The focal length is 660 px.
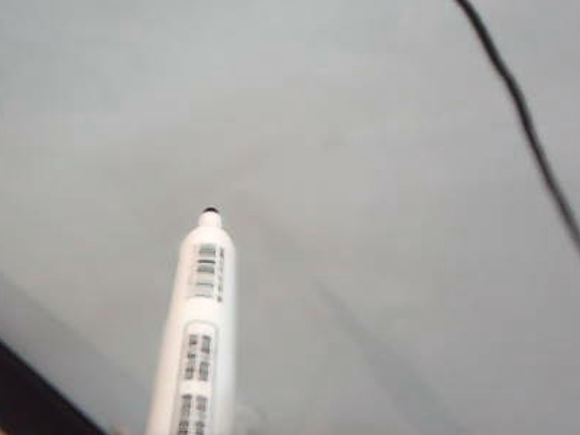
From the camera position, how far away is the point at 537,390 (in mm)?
212

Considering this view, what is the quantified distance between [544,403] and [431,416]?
0.040 m

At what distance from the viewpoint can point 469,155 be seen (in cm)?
20.9

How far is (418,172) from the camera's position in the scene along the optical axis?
0.724 feet

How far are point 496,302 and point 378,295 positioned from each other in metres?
0.042

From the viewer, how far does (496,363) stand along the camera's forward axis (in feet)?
0.715

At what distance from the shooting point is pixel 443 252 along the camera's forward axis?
22.1 cm

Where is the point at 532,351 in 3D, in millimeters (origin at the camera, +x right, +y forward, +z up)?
(74, 210, -41)

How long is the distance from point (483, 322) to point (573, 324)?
1.04 inches

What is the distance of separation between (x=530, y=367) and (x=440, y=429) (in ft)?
0.138

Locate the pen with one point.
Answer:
(193, 395)

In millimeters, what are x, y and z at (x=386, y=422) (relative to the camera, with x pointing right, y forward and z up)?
(35, 248, -75)

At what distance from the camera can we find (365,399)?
0.824ft

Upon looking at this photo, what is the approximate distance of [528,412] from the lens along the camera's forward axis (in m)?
0.216

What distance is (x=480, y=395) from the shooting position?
0.733 ft
